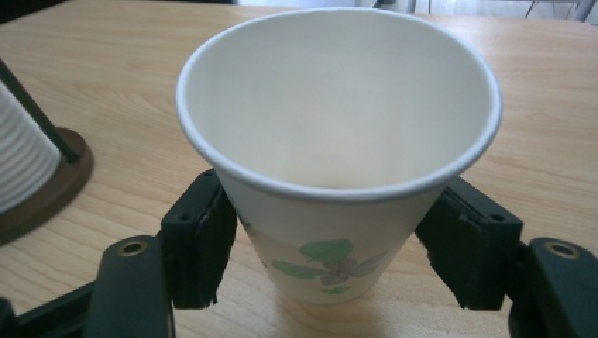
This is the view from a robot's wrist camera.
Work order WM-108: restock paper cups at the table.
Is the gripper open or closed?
The gripper is open, with its jaws on either side of the cup.

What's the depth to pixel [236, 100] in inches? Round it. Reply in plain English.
It's about 3 inches away.

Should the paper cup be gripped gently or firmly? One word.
Gently

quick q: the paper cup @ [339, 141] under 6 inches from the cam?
Yes

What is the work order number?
The work order number is WM-108.

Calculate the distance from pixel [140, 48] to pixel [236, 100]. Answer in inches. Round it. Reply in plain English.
approx 14 inches

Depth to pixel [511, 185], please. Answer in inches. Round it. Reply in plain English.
It's about 7 inches away.

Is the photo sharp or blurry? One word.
Blurry

